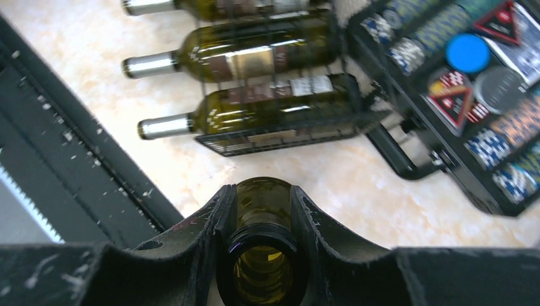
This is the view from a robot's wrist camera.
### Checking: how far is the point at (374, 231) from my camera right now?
It's 39.5 cm away.

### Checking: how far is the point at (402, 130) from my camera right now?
It's 38.4 cm away.

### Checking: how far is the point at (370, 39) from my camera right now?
It's 36.6 cm away.

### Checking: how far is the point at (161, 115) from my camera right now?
It's 42.8 cm away.

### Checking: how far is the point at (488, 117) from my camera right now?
It's 34.8 cm away.

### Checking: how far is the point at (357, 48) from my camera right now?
It's 38.4 cm away.

